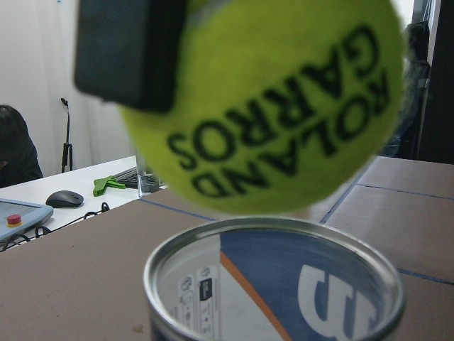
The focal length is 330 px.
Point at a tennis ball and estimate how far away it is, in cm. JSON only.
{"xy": [289, 84], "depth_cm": 10.1}
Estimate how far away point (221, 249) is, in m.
0.17
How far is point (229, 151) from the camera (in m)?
0.11
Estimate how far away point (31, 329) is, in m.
0.36
